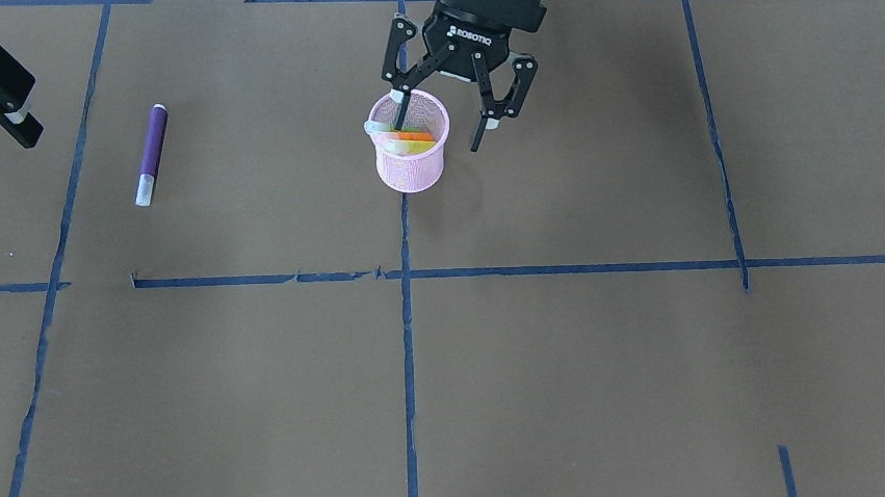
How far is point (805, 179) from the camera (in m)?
0.911
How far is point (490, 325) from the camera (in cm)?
81.4
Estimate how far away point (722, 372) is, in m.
0.807
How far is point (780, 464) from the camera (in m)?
0.764
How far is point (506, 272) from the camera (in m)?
0.840
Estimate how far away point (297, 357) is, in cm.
79.0
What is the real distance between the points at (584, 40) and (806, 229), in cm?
37.1
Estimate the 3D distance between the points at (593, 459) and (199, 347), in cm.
44.3
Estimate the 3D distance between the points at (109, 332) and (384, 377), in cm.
30.7
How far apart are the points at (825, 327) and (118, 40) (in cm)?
95.2
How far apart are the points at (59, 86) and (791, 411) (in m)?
0.957
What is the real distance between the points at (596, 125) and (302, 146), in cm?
37.5
